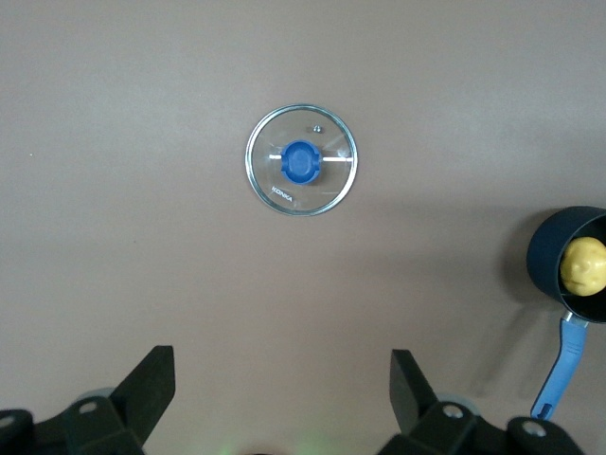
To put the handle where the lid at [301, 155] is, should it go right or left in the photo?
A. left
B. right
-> A
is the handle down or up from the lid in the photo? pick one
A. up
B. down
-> B
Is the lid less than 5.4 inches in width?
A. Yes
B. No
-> B
